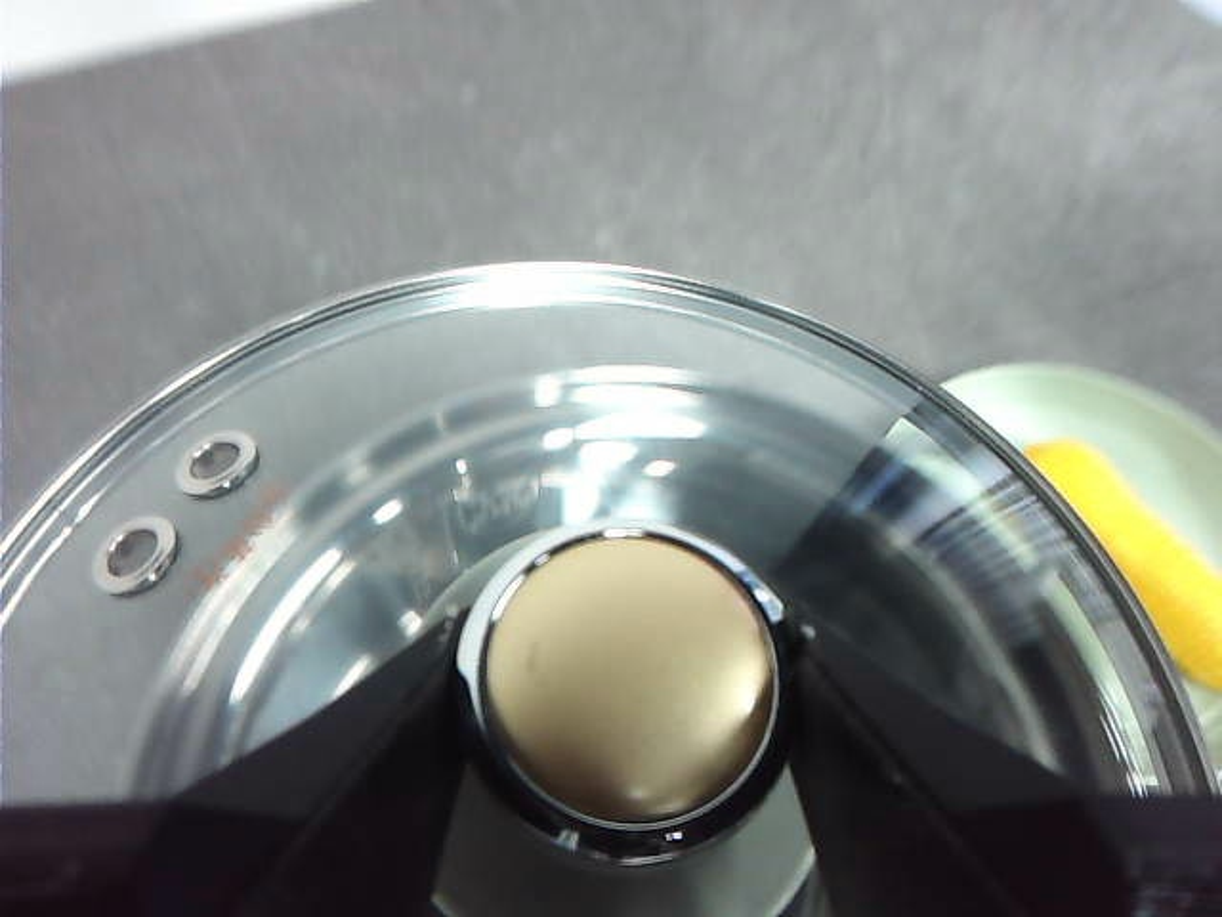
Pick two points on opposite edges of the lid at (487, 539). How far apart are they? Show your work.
Actual size: about 21.0 cm
Edges: (20, 523), (1106, 561)
Size in pixels = sqrt((1106 - 20)^2 + (561 - 523)^2) = 1087 px
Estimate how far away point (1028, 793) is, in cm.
7.9
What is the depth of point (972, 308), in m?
0.49
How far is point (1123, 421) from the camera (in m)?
0.45
